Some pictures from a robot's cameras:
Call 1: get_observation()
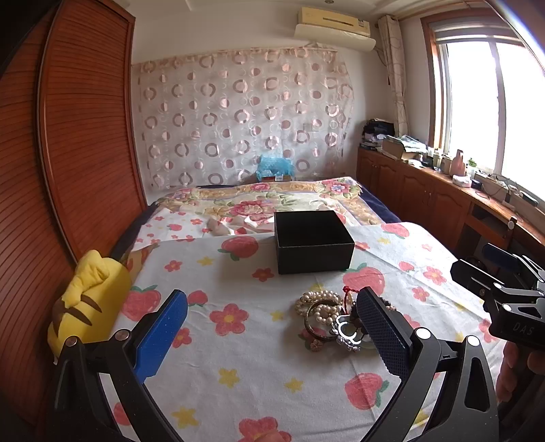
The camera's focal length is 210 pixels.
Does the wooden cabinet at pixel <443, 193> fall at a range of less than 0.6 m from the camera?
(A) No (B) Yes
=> A
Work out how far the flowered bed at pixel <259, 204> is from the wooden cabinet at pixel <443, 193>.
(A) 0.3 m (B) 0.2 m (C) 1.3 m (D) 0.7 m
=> C
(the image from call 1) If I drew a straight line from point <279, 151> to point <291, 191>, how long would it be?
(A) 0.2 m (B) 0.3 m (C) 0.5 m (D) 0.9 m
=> D
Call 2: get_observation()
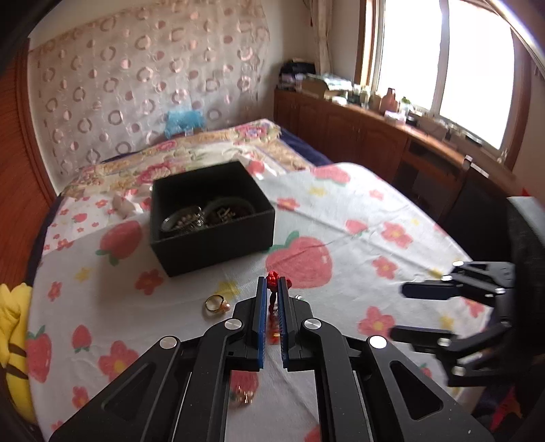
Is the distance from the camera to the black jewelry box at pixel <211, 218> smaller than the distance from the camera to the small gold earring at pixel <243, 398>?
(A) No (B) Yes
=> A
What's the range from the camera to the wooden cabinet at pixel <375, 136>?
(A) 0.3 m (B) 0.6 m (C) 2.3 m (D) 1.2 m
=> D
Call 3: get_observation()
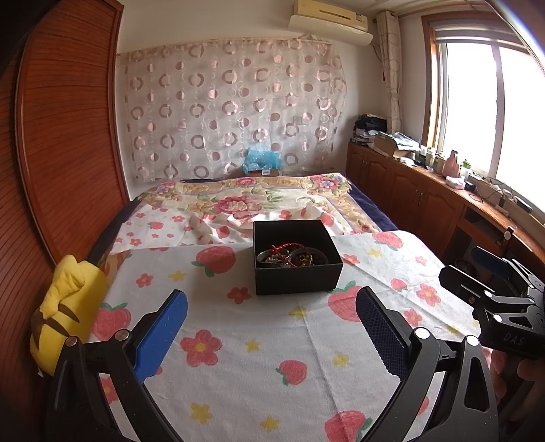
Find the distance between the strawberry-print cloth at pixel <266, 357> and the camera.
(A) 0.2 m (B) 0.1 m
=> A
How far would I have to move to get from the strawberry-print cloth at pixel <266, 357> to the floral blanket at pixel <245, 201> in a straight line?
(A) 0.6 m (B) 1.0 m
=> B
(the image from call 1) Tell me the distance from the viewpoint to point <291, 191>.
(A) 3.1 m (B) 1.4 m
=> B
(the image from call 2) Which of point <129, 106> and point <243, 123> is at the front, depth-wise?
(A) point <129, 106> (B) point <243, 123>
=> A
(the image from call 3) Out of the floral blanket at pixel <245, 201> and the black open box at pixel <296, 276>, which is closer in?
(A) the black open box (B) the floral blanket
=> A
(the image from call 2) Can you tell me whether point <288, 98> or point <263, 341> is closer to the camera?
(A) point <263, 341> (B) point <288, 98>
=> A
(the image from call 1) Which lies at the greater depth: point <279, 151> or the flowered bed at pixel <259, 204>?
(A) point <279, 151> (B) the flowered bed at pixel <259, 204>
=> A
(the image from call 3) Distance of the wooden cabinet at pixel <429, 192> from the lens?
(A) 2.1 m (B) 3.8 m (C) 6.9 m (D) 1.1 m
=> D
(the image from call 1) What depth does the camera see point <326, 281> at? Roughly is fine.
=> 0.3 m
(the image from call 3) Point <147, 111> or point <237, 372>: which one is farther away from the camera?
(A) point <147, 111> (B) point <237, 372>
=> A
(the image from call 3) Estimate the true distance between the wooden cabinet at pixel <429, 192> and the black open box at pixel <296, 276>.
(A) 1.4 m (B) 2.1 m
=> A
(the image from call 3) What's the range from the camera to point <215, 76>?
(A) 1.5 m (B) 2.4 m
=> A
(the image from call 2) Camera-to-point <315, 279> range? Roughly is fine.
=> 0.2 m
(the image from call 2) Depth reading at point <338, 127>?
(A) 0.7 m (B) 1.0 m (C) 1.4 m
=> C
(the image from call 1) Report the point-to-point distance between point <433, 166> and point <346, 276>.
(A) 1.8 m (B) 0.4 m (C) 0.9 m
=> A
